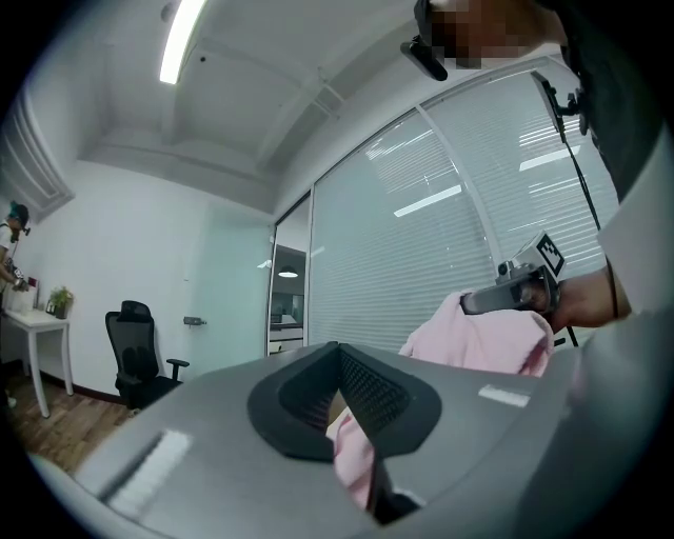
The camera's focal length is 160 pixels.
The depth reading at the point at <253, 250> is 1.86m.
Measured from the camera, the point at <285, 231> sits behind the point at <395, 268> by 1.54m.
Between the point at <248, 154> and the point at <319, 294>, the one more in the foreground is the point at <319, 294>.
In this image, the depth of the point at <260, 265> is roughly 1.90m.
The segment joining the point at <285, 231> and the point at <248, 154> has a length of 1.50m.
